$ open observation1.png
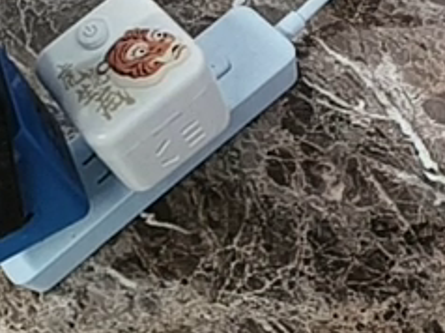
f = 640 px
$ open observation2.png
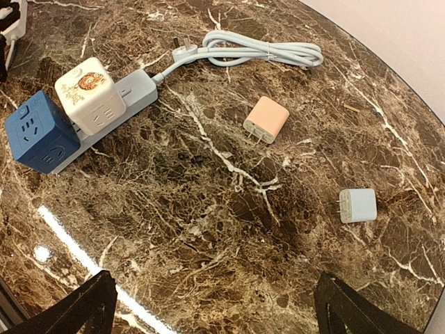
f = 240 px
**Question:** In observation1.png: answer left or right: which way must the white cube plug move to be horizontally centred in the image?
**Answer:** Right

